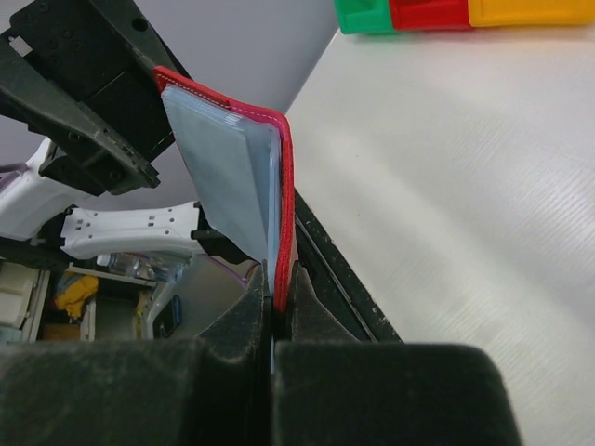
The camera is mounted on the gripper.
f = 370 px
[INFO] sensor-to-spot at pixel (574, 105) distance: 32.1 centimetres.
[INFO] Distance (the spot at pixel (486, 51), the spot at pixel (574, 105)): 12.5 centimetres.
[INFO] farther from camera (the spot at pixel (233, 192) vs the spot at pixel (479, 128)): The spot at pixel (479, 128).
